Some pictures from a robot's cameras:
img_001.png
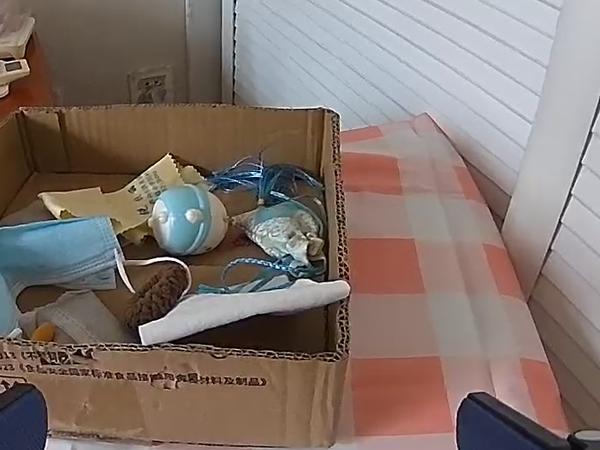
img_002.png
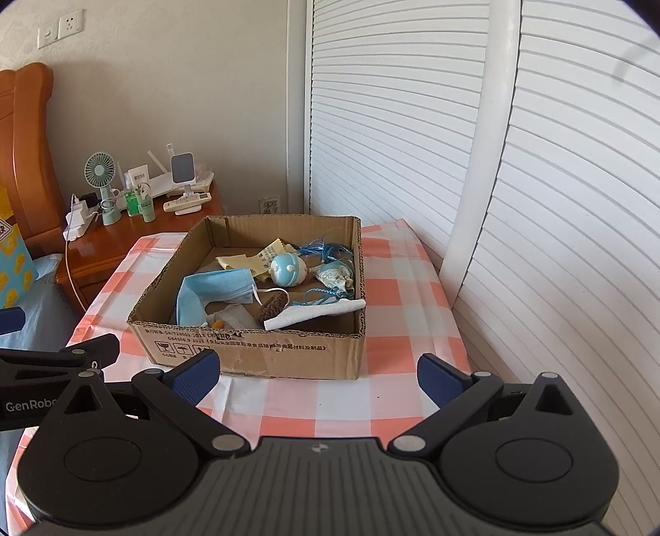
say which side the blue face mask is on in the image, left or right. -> left
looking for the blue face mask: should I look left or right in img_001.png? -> left
